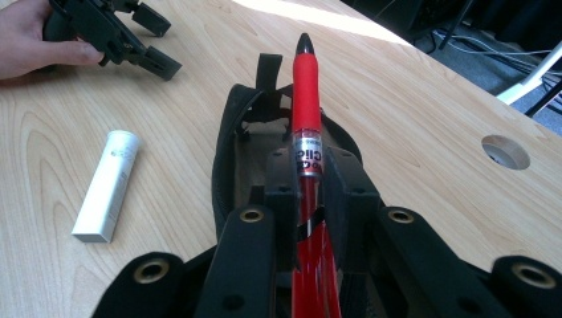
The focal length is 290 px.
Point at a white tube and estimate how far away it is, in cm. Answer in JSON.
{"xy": [96, 221], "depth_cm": 19.6}
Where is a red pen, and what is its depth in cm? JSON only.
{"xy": [314, 281], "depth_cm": 9.4}
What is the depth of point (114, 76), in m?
0.32
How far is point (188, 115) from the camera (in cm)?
29.4
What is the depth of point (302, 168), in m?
0.12
